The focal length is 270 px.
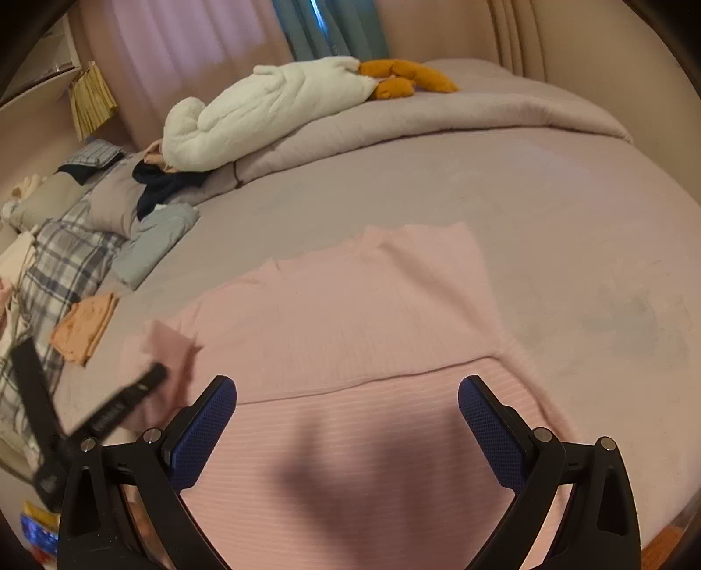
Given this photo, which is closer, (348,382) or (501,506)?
(501,506)

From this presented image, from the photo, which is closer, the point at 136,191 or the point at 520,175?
the point at 520,175

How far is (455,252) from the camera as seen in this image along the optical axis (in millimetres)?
250

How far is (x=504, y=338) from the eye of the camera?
182mm

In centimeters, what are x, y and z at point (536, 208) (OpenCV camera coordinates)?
(23.3, -11.8, 26.4)

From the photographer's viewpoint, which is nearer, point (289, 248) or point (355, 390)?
point (355, 390)

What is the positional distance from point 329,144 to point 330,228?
0.275 m

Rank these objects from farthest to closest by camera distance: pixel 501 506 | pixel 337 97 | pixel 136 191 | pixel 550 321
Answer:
pixel 136 191, pixel 337 97, pixel 550 321, pixel 501 506

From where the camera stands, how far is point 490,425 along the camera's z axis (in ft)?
0.262

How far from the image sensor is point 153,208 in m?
0.550

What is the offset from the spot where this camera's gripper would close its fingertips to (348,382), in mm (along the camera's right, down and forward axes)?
(-2, 25, 71)

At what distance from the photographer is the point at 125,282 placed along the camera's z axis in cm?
43.9

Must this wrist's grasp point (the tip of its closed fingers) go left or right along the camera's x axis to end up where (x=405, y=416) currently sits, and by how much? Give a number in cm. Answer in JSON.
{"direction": "right", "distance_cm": 3.7}

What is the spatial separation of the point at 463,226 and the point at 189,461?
11.82 inches

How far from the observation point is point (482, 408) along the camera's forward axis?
0.088 metres

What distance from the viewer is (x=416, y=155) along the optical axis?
0.418 m

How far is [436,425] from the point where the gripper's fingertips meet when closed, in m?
0.081

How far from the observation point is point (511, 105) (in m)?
0.385

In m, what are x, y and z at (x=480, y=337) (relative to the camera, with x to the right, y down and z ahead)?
(0.101, 0.027, 0.189)

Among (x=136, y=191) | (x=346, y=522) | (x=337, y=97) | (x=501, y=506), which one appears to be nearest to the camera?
(x=501, y=506)

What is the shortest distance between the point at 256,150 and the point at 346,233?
37.9cm

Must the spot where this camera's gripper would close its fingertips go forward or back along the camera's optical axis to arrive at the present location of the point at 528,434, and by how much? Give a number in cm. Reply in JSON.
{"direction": "back", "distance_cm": 6.5}

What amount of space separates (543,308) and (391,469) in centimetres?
17.8

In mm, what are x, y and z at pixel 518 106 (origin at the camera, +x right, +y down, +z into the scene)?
(364, -422, 382)

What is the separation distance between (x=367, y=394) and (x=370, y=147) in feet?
1.609

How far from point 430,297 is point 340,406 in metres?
0.119

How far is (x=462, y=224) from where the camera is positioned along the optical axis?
270mm
